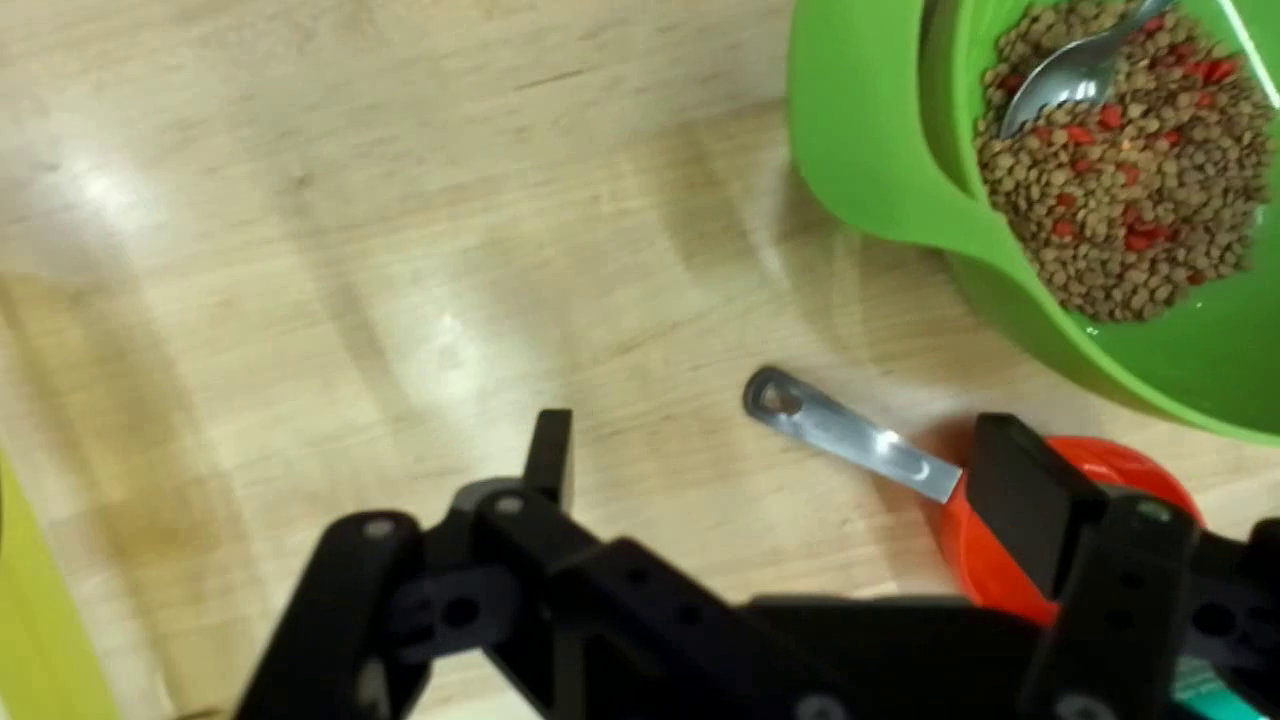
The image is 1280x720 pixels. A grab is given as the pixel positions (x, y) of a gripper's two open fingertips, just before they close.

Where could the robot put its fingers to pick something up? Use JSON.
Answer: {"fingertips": [[834, 491], [908, 404]]}

